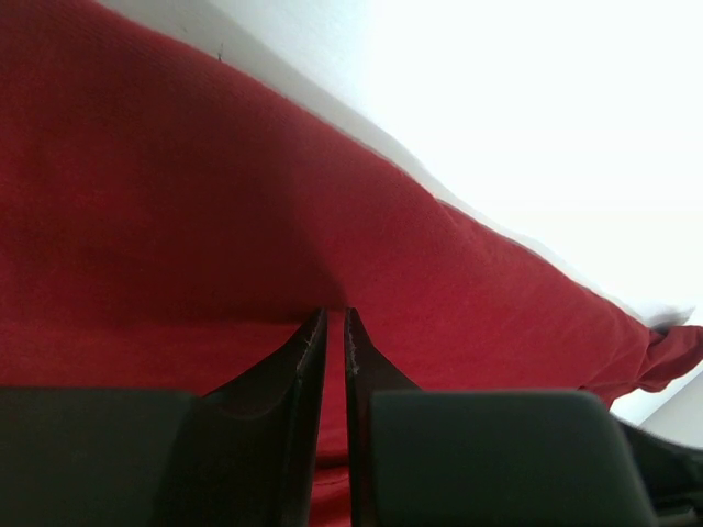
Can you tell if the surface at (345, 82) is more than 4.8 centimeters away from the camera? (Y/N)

Y.

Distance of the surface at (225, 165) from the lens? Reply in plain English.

The surface at (225, 165) lies at roughly 9.9 centimeters from the camera.

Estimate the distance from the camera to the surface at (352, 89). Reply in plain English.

From the lens, the surface at (352, 89) is about 11.1 centimeters away.

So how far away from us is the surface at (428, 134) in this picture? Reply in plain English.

The surface at (428, 134) sits 13.2 centimeters from the camera.

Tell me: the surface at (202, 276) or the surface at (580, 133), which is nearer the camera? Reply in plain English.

Looking at the surface at (202, 276) and the surface at (580, 133), what sits nearer the lens is the surface at (202, 276).

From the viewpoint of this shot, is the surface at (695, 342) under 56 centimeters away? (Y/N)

Y.

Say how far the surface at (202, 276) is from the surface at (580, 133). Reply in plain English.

Between the surface at (202, 276) and the surface at (580, 133), the distance is 14.9 centimeters.

